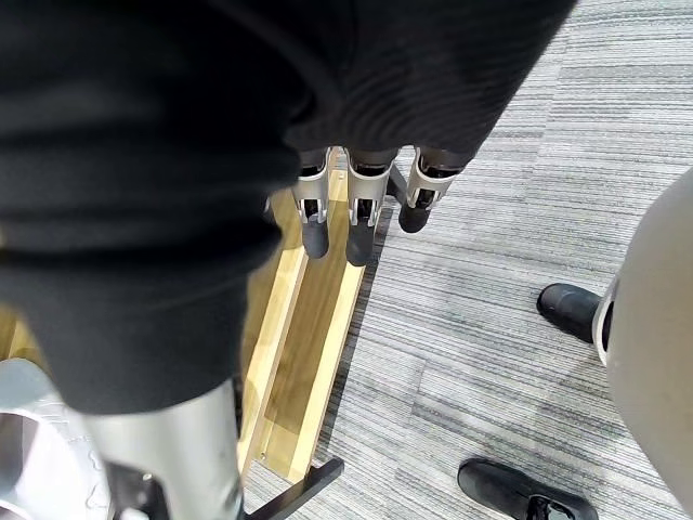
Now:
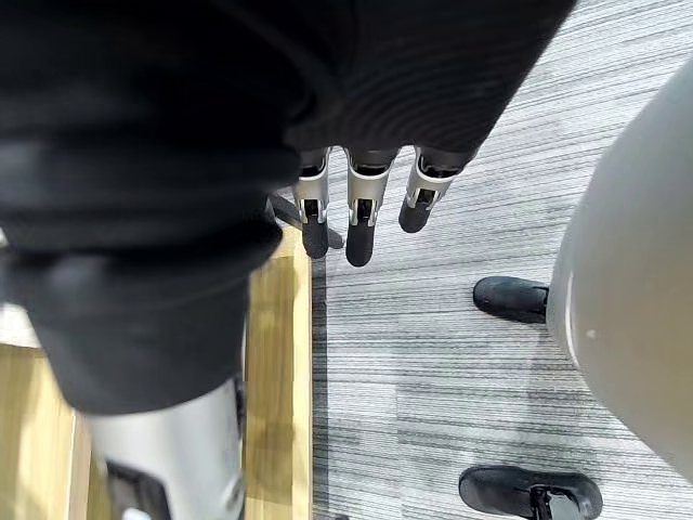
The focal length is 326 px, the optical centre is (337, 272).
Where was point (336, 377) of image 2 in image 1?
[368, 335]
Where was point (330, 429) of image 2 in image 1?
[349, 380]
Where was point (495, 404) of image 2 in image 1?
[521, 409]
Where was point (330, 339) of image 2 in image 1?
[373, 298]
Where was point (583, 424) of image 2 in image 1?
[606, 455]
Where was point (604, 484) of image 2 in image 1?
[605, 516]
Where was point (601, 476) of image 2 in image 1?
[605, 508]
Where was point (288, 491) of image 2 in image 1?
[298, 424]
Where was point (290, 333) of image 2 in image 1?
[338, 281]
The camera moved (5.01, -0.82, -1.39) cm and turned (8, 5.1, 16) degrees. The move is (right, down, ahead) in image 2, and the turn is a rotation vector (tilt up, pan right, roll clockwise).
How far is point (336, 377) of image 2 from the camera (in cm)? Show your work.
Match in image 1: (368, 335)
Lens distortion: small
With the camera's turn undone = (368, 335) rotated by (-8, -5.1, -16) degrees = (363, 375)
Shift in x = 363 - 336 = 27 px
Pixels from centre = 363 - 337 = 26 px
Depth = (focal length * move right - pixels from centre * move ahead) / shift = (326 * 5.01 - 26 * (-1.39)) / 27 = (1633.26 - (-36.14)) / 27 = 1669.4 / 27 = 61.8 cm
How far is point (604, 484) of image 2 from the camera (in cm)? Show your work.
Match in image 1: (605, 516)
Lens distortion: too large to triangulate
Depth by eye ≈ 44.2 cm
